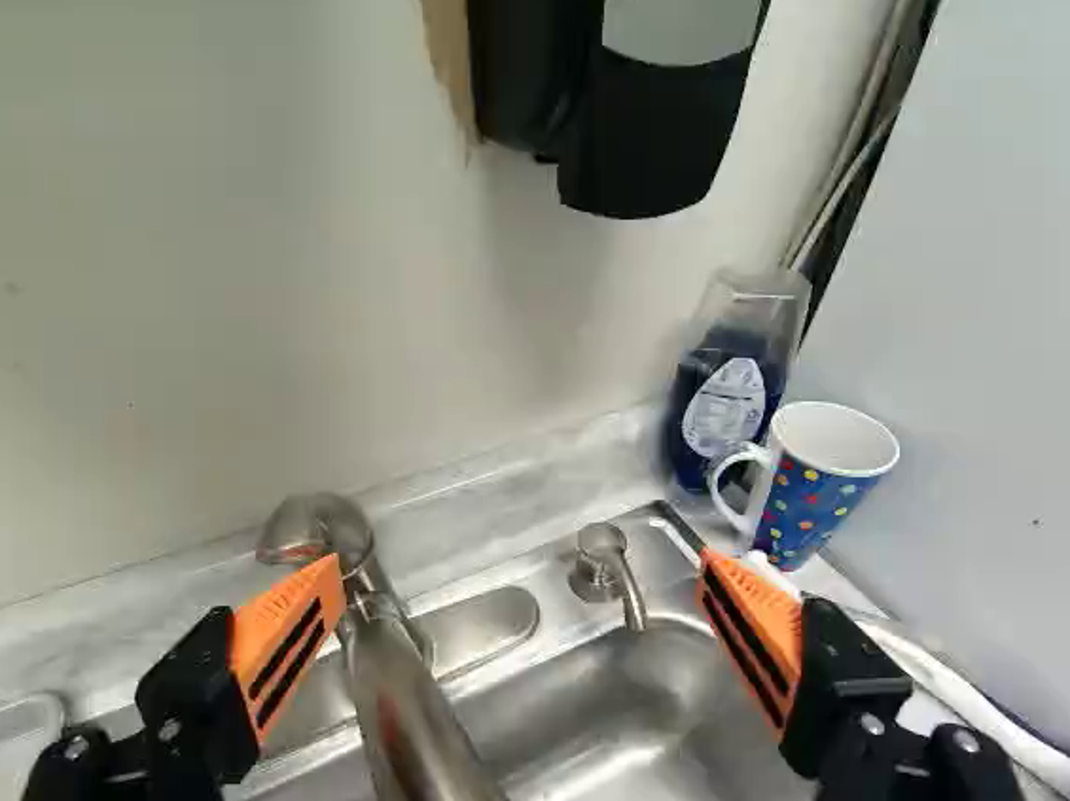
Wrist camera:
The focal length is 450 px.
Wider than 11 centimeters? I mean the blue soap bottle at 745,334.
(A) No
(B) Yes
(A) No

Compute the real length of the blue soap bottle at 745,334.
(A) 32.2 centimeters
(B) 20.8 centimeters
(C) 49.9 centimeters
(B) 20.8 centimeters

